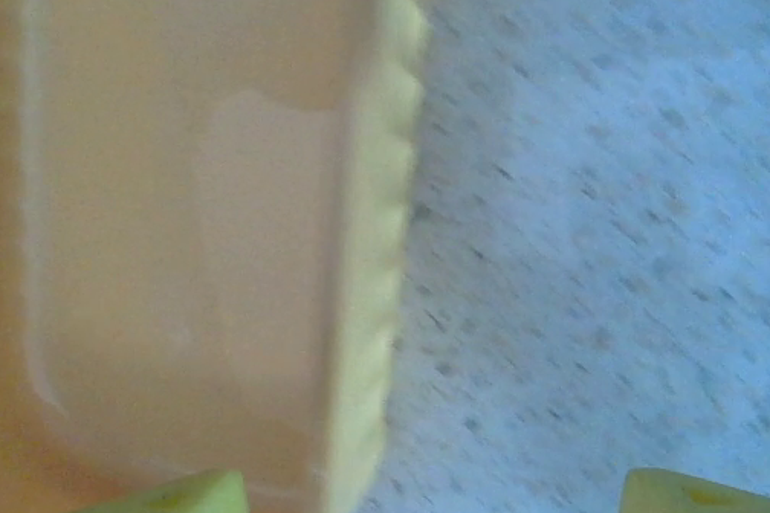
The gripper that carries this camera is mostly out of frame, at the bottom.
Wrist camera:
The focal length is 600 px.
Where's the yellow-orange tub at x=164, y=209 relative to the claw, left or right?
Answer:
From what I can see, left.
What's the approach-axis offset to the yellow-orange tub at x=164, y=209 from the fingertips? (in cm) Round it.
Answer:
Roughly 11 centimeters ahead of the tips.
